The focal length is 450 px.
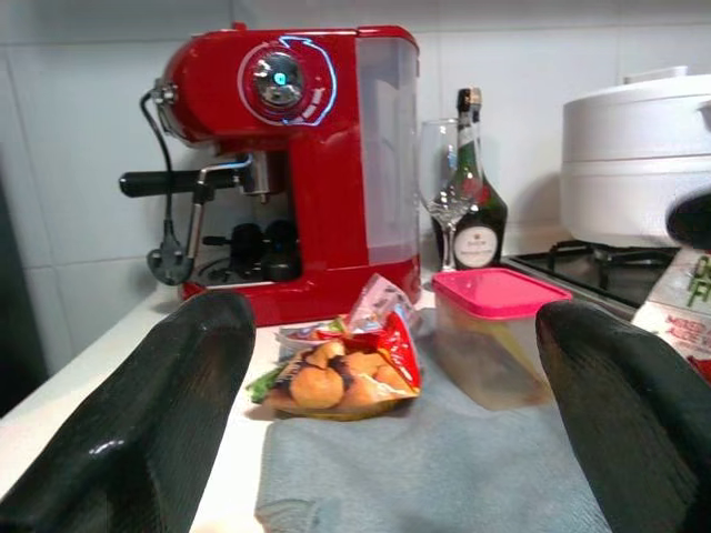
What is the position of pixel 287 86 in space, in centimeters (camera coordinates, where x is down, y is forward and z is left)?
(-16.2, 40.3, 6.4)

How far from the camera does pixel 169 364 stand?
0.067m

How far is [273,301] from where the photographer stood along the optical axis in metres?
0.447

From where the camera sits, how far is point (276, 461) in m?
0.215

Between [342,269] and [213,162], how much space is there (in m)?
0.272

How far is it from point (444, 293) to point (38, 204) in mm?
575

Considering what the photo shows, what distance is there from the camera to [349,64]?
0.414 meters

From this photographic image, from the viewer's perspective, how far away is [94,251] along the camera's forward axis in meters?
0.616

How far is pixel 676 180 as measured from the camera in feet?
1.482

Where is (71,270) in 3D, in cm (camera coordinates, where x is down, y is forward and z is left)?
(0.4, 61.6, 39.2)

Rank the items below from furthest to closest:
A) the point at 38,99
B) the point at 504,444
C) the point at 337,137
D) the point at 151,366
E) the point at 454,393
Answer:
the point at 38,99
the point at 337,137
the point at 454,393
the point at 504,444
the point at 151,366

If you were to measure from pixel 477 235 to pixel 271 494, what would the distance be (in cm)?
43.9

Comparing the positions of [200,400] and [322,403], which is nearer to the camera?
[200,400]

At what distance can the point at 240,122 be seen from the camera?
410 millimetres

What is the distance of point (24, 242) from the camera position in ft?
1.967

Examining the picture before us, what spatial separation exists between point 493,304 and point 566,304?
0.166 meters

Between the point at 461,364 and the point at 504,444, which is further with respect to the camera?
the point at 461,364

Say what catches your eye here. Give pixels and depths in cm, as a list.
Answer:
- snack bag [344, 376]: 25.3 cm
